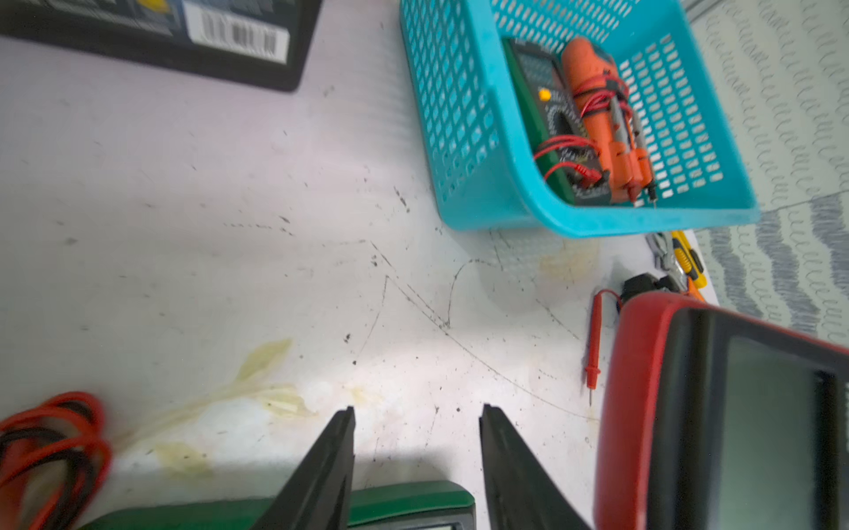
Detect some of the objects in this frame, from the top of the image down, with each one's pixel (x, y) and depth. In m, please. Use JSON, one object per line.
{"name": "red black cable", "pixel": [603, 87], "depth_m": 0.310}
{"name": "orange tool", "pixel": [601, 96], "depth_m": 0.309}
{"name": "green multimeter", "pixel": [548, 109], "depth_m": 0.278}
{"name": "turquoise plastic basket", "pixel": [485, 175], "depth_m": 0.160}
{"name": "red black cable", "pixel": [590, 176], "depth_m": 0.262}
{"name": "orange tool", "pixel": [592, 370], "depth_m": 0.260}

